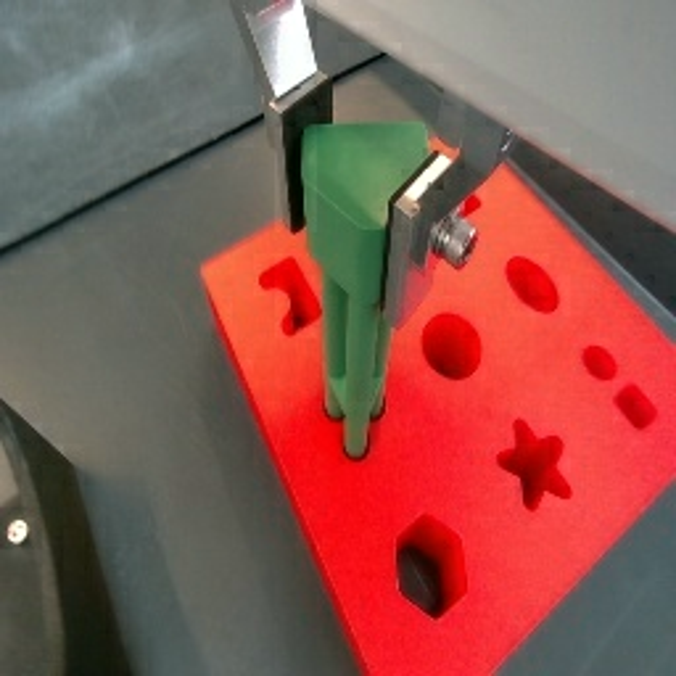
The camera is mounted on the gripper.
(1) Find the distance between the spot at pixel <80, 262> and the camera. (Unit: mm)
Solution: 333mm
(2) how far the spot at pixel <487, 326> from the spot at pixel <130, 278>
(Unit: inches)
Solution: 10.5in
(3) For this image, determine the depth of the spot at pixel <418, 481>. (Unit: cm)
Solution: 20.8cm
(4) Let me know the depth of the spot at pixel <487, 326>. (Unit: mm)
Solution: 249mm
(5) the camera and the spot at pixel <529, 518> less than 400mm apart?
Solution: Yes
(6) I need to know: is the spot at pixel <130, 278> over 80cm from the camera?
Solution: No
